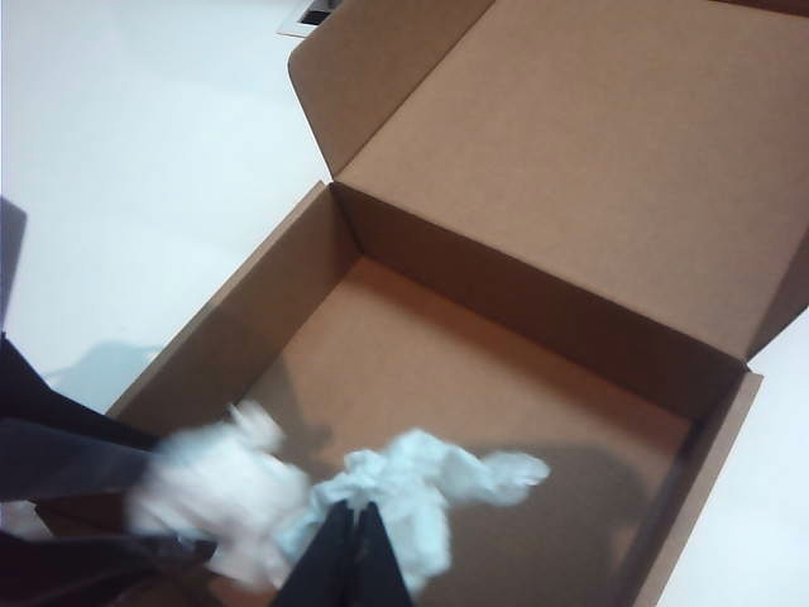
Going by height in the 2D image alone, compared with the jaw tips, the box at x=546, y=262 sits higher.
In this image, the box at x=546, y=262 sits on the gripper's right.
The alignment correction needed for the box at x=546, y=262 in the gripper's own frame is 2.4 inches to the right and 1.0 inches down.
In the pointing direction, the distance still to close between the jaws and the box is 5.6 inches.
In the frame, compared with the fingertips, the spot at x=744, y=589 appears lower.
